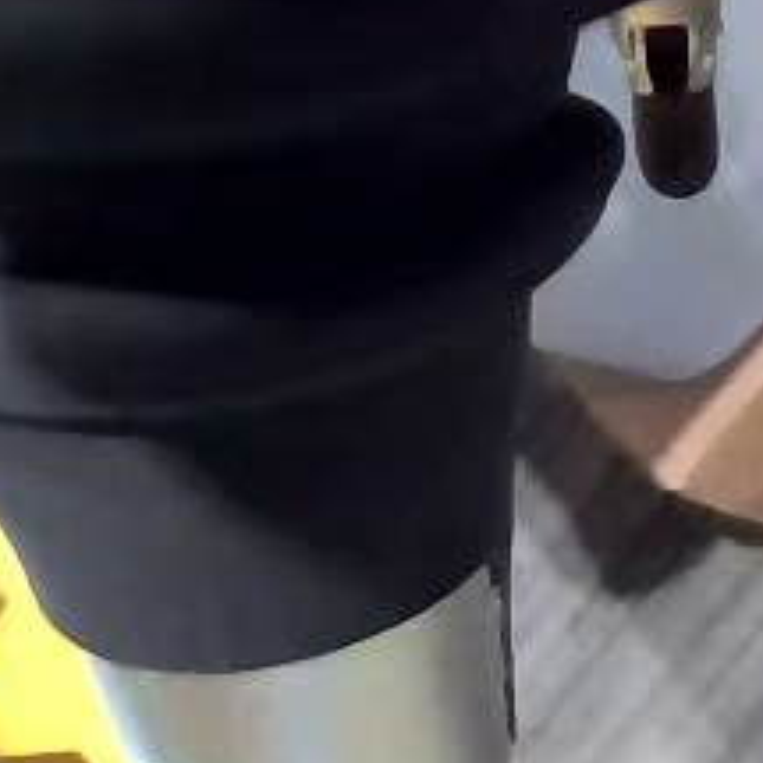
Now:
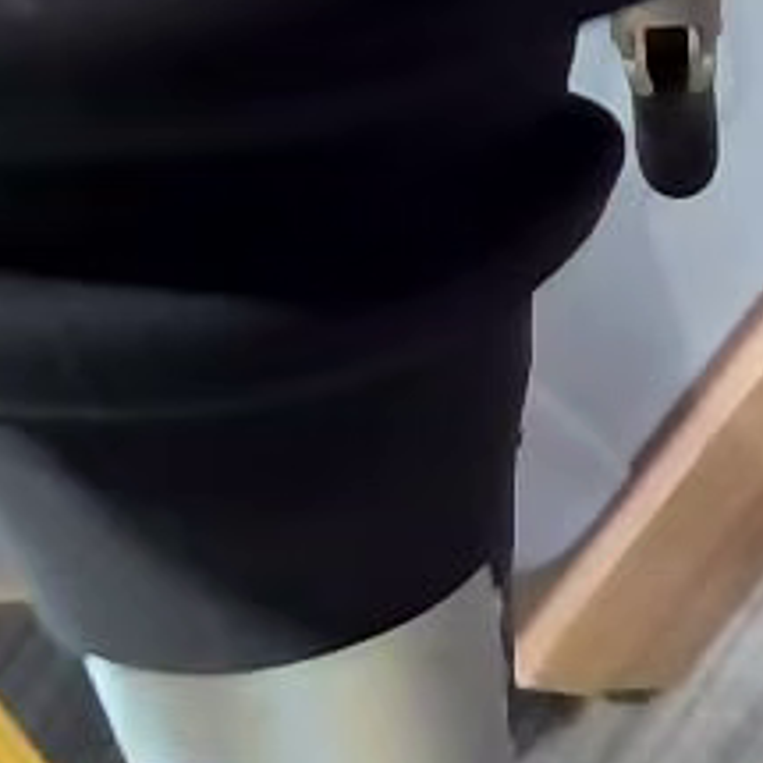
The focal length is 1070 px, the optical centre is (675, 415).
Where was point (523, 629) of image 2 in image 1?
[679, 435]
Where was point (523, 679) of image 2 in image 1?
[674, 485]
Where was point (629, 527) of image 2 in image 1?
out of view
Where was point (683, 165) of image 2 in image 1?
on the gripper
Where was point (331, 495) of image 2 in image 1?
on the gripper
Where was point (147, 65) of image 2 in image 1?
on the gripper
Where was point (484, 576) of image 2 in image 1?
on the gripper
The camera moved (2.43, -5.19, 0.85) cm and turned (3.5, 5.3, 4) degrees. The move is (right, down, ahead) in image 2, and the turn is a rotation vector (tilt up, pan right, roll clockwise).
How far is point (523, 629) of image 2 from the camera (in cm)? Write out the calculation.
Same point in image 1: (679, 435)
Lens distortion: small
With the camera's turn undone = (679, 435) rotated by (-3.5, -5.3, -4) degrees = (583, 504)
Shift in y = 504 - 629 = -125 px
Pixels from centre = 504 - 415 = 89 px
Depth = (focal length * move down - pixels from centre * move ahead) / shift = (1070 * (-5.19) - 89 * 0.85) / (-125) = (-5553.3 - 75.65) / (-125) = -5628.95 / (-125) = 45.0 cm
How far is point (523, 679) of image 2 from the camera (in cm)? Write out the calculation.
Same point in image 1: (674, 485)
Lens distortion: small
With the camera's turn undone = (674, 485) rotated by (-3.5, -5.3, -4) degrees = (582, 555)
Shift in y = 555 - 679 = -124 px
Pixels from centre = 555 - 415 = 140 px
Depth = (focal length * move down - pixels from centre * move ahead) / shift = (1070 * (-5.19) - 140 * 0.85) / (-124) = (-5553.3 - 119) / (-124) = -5672.3 / (-124) = 45.7 cm
